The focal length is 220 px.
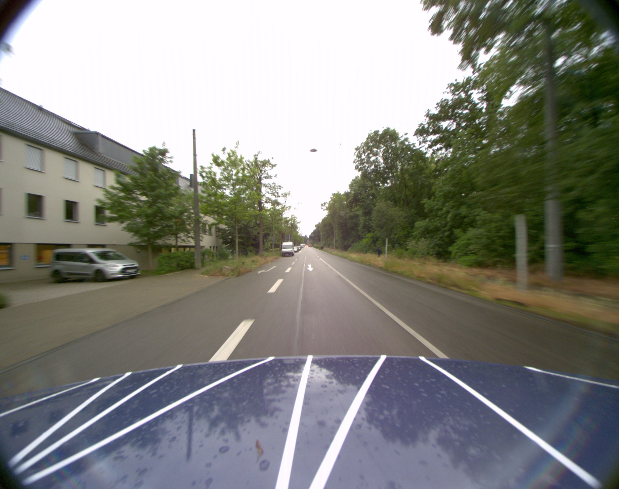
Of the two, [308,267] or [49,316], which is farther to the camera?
[308,267]

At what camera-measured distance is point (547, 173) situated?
15.6ft

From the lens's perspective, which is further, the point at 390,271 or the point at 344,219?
the point at 344,219

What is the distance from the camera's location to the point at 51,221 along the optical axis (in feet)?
43.8

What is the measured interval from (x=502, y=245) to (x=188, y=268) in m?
20.6

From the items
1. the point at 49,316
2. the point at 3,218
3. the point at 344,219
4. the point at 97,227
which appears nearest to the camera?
the point at 49,316

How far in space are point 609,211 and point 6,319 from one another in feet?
63.4

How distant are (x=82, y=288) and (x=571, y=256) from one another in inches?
940

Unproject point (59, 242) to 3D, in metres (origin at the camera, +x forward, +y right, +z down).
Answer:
(13.70, -15.87, -0.27)

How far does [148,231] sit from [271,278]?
26.5 feet

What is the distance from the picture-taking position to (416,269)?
1109 cm

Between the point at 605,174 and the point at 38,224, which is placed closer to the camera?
the point at 605,174

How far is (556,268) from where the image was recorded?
8.64 meters

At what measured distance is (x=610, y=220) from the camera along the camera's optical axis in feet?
31.5

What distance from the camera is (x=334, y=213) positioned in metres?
71.0

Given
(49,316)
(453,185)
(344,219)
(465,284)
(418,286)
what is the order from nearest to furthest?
(49,316), (465,284), (418,286), (453,185), (344,219)

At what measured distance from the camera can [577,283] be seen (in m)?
8.17

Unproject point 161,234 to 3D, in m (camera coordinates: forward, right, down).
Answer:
(14.35, -9.83, -0.83)

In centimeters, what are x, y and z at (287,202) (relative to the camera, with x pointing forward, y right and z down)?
(4398, -465, -895)

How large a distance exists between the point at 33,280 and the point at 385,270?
68.5ft

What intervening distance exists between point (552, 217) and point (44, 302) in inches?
753

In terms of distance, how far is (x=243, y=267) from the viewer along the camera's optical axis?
14.0m

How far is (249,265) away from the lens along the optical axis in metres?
16.9
